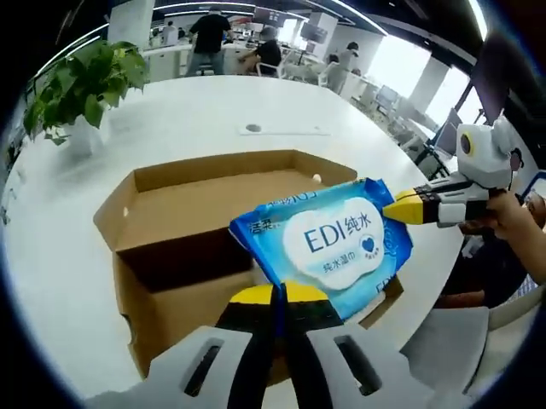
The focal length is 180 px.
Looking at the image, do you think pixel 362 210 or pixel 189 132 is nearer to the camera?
pixel 362 210

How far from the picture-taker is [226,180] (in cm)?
28.2

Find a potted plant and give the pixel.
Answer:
(81, 84)

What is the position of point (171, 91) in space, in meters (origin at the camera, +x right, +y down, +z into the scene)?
(-0.430, -0.445, 0.522)

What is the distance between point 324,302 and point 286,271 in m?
0.040

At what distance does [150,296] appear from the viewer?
159 millimetres

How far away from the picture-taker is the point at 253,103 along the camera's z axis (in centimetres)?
55.1

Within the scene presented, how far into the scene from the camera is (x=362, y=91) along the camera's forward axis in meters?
3.662

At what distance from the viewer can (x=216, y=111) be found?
0.469 meters

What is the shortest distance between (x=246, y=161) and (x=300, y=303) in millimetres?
263

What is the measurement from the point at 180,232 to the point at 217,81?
2.596 ft

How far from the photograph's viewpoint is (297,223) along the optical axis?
0.444ft

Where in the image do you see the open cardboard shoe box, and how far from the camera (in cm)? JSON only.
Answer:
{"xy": [205, 183], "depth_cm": 26.6}

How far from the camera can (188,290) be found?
0.618ft

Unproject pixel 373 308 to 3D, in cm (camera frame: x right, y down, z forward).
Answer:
(11.3, 12.7, 16.9)

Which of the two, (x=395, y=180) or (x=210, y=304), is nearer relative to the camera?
(x=210, y=304)

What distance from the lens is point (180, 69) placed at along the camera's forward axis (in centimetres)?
216.3

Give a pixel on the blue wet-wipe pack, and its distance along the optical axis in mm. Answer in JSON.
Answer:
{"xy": [328, 244], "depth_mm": 134}

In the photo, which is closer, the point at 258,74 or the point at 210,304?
the point at 210,304

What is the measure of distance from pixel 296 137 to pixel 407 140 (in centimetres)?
229.3
